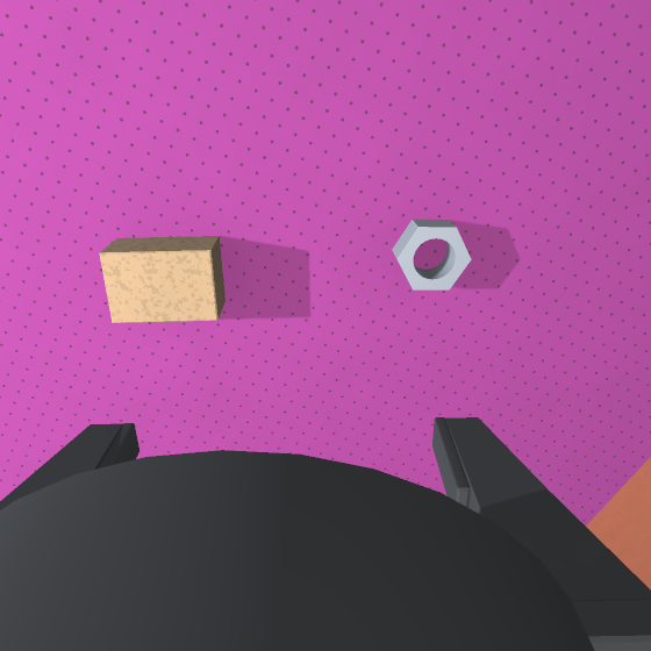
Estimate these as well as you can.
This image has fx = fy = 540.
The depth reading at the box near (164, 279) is 12.1 inches.
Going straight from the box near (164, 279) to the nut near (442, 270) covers 6.5 inches.
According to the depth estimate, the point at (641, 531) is 58.0 inches from the camera.
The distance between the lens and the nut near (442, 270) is 13.1 inches.
